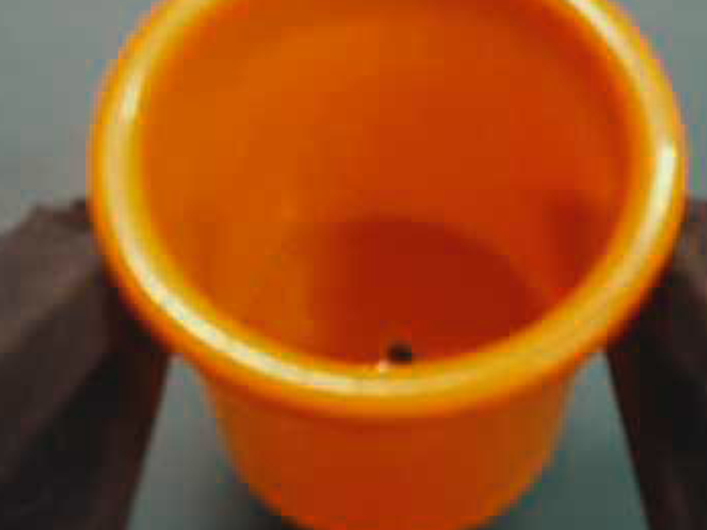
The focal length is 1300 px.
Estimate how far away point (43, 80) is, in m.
0.21
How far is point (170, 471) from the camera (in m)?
0.18
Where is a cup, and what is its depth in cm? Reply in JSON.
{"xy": [390, 151], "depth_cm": 15.5}
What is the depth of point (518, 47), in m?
0.14
